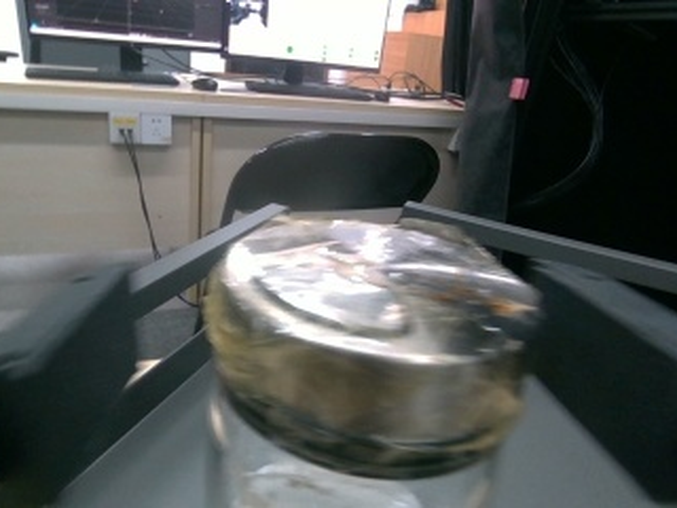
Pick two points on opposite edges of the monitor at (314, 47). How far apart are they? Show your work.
Actual size ≈ 59.2 cm
Edge pixels: (223, 47), (381, 47)
Size in the image = 381 - 223 = 158 px
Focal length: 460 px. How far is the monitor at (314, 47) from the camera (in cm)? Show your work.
Distance = focal length × actual size / size in the image = 460 × 59.2 / 158 = 172.4 cm
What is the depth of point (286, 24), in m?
1.619
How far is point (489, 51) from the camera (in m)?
1.293
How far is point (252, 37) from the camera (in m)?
1.612
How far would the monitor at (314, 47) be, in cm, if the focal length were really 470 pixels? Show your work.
Distance = focal length × actual size / size in the image = 470 × 59.2 / 158 = 176.1 cm
